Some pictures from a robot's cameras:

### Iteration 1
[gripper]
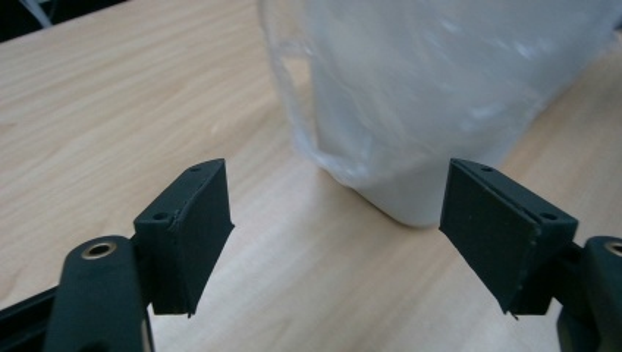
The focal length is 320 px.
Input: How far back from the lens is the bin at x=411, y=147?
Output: 15.1cm.
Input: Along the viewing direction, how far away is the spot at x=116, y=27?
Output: 39.3cm.
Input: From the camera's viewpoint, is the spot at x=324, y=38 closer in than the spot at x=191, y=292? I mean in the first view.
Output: Nope.

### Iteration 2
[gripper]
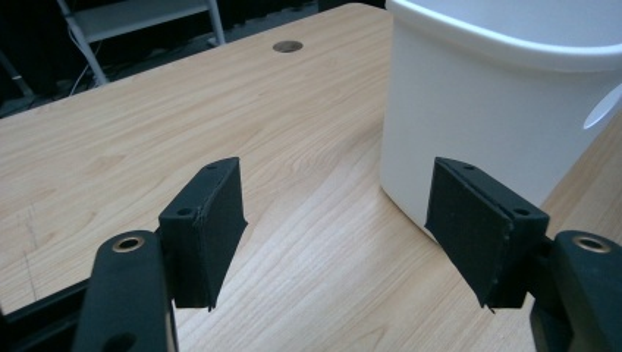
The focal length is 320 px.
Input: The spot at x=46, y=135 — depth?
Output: 36.3cm.
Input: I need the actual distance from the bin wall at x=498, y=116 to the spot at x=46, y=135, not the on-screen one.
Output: 44.7cm.
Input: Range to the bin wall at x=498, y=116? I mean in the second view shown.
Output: 15.2cm.
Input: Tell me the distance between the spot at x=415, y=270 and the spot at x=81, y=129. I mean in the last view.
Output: 39.2cm.
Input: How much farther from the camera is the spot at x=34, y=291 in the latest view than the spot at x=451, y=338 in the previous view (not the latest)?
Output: 6.8cm.
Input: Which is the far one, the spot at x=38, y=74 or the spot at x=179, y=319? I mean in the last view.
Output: The spot at x=38, y=74.
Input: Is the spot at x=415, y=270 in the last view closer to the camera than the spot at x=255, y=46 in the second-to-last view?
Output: Yep.
